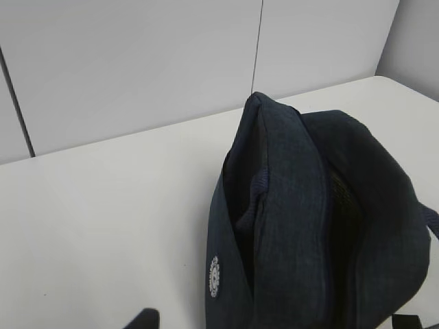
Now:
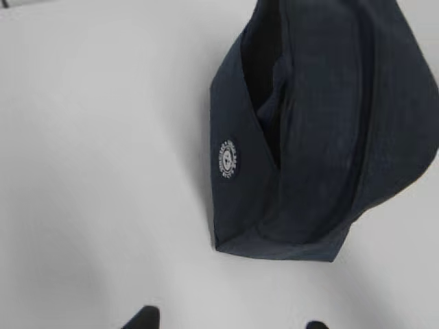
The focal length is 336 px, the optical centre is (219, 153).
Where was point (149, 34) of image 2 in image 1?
[150, 169]
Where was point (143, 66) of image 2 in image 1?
[143, 198]
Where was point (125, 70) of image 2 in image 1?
[127, 204]
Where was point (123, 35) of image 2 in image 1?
[126, 173]
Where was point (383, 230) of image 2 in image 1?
out of view
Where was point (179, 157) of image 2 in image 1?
[178, 288]
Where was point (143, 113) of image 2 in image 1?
[141, 244]
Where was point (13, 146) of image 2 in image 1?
[11, 291]
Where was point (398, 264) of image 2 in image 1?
out of view
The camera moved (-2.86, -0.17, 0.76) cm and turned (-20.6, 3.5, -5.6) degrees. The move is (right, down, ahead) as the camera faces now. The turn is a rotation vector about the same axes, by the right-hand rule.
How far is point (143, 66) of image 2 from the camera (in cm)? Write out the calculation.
Match in image 1: (143, 198)
Lens distortion: small
With the camera's turn undone = (143, 198) rotated by (20.6, -3.5, 5.6) degrees = (121, 66)
Shift in x = 121 − 143 = -22 px
Pixels from centre = 121 − 219 = -98 px
Depth = (focal length × move right − pixels from centre × move ahead) ÷ shift = (336 × (-2.86) − (-98) × 0.76) ÷ (-22) = (-960.96 − (-74.48)) ÷ (-22) = -886.48 ÷ (-22) = 40.3 cm
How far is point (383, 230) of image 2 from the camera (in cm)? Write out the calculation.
Match in image 1: out of view, so can't triangulate
Estimated depth ≈ 37.2 cm
